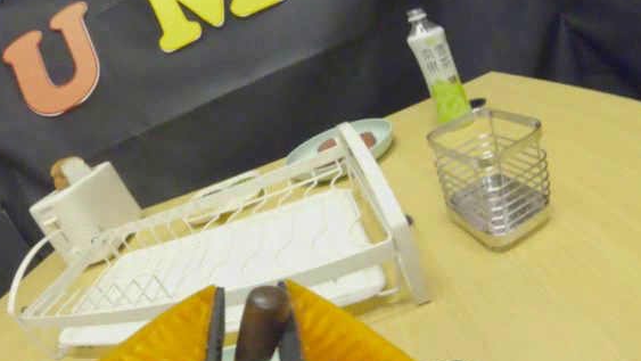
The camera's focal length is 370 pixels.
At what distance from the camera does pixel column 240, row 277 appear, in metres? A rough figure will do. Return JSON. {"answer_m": 0.38}
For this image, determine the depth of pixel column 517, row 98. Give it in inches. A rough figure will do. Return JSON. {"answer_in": 23}
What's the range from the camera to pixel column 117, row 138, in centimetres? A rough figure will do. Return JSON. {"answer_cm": 84}
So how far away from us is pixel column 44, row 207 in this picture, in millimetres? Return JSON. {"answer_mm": 502}
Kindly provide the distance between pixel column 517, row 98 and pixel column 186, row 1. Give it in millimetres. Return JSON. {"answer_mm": 777}
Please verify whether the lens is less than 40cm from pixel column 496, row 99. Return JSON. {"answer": false}
